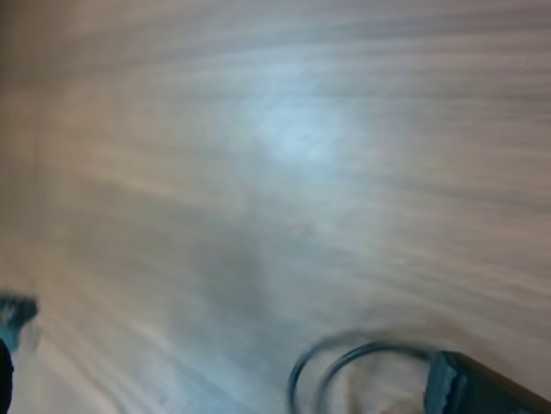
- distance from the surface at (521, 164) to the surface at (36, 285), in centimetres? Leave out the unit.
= 59.8
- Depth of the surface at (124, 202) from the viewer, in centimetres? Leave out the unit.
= 48.0
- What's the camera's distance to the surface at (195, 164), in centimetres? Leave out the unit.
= 42.0
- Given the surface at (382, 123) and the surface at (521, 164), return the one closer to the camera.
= surface at (521, 164)
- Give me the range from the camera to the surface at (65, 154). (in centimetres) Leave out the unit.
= 55.7
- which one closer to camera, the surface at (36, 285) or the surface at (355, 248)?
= surface at (355, 248)
